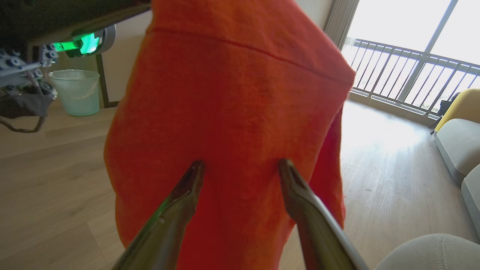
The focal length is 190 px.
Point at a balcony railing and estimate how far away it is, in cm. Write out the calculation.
Position in the image: (410, 78)
Endpoints: (402, 107), (415, 50)
Apparent span = √((415 − 402)² + (107 − 50)²) = 58 px
Real span ≈ 79.0 cm
Depth = focal length × real span ÷ apparent span = 190 × 79.0 ÷ 58 = 258.8 cm
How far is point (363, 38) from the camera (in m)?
2.797
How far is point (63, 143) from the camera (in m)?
0.884
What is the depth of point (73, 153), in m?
0.837
